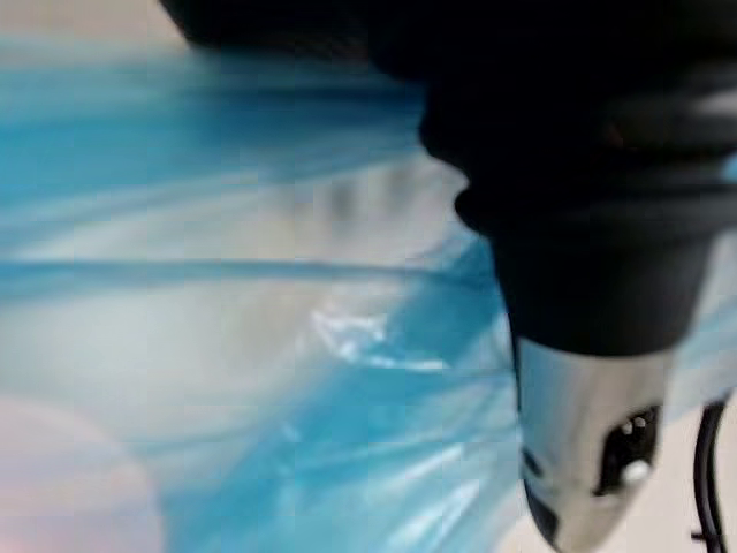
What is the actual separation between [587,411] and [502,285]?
51 millimetres

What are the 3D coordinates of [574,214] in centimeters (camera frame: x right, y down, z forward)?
(3.6, -1.3, 6.5)

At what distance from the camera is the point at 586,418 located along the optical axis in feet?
0.353

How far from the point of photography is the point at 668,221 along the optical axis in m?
0.061

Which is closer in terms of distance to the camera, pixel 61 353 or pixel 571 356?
pixel 571 356

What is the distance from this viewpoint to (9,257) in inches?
5.28

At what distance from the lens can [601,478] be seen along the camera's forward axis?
0.156m

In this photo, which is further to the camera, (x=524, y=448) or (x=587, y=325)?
(x=524, y=448)

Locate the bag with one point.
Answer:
(232, 347)

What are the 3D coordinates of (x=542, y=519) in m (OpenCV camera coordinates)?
(0.084, 0.120, 0.180)

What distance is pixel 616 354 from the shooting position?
96mm

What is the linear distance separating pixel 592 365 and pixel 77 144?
0.196 meters

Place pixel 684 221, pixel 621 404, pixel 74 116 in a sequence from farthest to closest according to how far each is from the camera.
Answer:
pixel 74 116, pixel 621 404, pixel 684 221

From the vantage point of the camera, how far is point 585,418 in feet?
0.353

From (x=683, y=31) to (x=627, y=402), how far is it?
94 millimetres

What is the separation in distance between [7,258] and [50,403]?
0.081 metres

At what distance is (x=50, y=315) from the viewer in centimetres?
15.2

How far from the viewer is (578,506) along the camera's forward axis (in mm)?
166
